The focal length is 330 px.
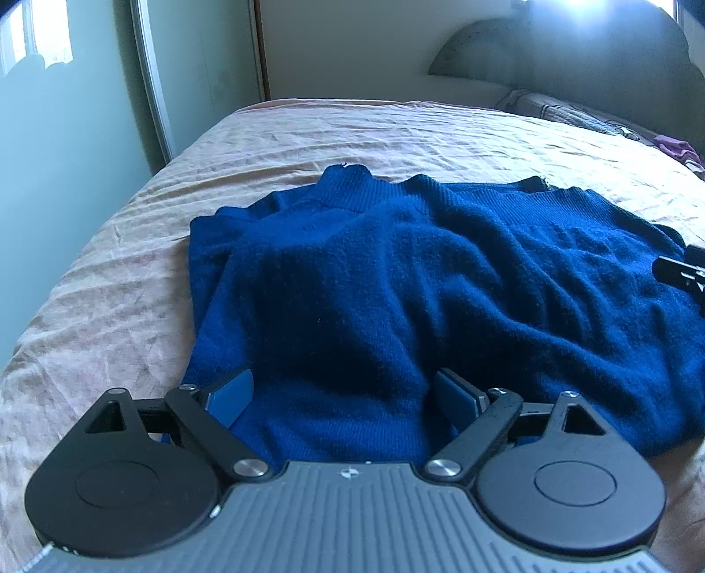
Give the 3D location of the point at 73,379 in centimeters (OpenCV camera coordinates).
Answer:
(-17.5, 5.3, 15.0)

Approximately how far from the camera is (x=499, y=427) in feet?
0.25

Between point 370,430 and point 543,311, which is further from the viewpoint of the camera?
point 543,311

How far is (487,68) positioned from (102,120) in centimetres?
143.3

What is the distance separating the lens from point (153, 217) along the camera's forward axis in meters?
0.28

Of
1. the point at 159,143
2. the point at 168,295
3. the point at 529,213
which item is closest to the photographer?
the point at 168,295

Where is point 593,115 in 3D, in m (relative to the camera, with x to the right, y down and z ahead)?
(0.986, -0.724, 0.889)

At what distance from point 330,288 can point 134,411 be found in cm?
10.8

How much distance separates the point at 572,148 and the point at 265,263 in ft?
1.86

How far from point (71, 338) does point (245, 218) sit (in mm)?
169

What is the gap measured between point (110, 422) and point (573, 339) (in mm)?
208

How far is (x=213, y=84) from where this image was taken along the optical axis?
87.0cm

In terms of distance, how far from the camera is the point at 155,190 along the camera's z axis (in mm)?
327

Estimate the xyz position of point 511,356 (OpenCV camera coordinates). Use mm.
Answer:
(80, 30, 145)

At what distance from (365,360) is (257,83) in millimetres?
1477

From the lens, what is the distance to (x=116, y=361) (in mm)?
164

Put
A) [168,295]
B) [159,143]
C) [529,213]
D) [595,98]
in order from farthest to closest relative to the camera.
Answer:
[595,98], [159,143], [529,213], [168,295]

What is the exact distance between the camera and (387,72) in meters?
1.19

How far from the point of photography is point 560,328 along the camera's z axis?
15.3 centimetres

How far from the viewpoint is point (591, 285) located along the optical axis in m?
0.16

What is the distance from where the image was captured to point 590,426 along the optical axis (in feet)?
0.23

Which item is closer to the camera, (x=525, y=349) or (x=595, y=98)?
(x=525, y=349)

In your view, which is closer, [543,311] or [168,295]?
[543,311]
